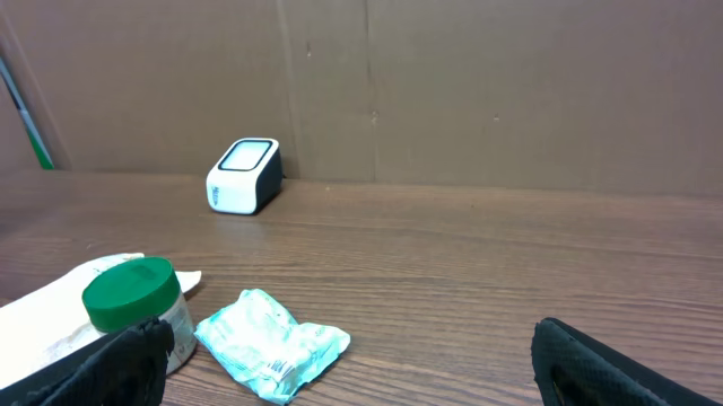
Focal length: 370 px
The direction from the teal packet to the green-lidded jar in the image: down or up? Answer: up
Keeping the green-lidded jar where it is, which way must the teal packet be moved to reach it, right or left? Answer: left
